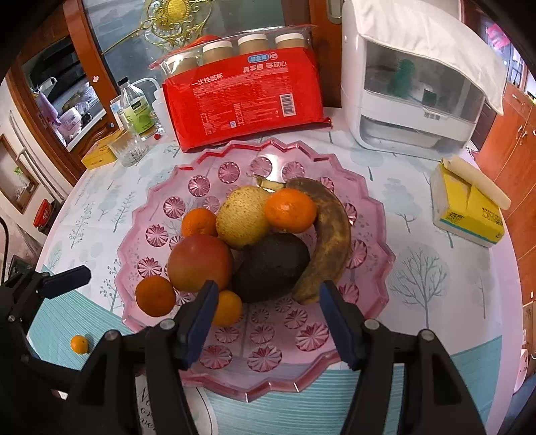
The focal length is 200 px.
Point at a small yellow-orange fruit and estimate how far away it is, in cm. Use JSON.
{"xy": [228, 308], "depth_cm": 17.3}
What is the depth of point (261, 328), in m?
0.179
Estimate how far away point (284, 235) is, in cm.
18.7
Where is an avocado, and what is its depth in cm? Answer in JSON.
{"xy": [271, 268], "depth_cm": 17.5}
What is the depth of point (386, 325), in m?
0.177
